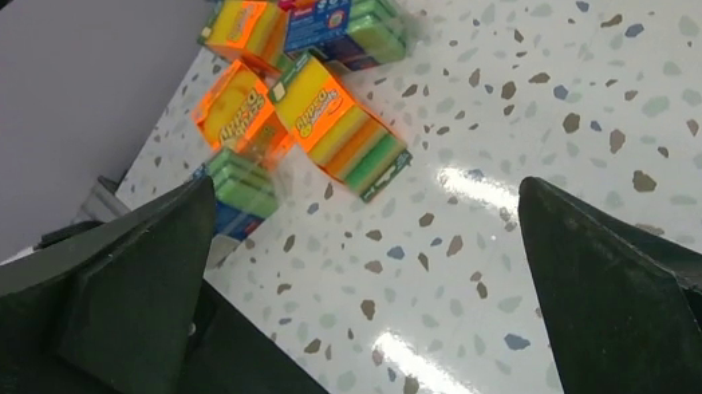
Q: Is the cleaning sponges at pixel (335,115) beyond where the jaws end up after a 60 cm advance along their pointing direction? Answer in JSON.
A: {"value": false}
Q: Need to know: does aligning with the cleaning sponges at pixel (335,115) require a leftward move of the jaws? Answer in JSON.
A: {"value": true}
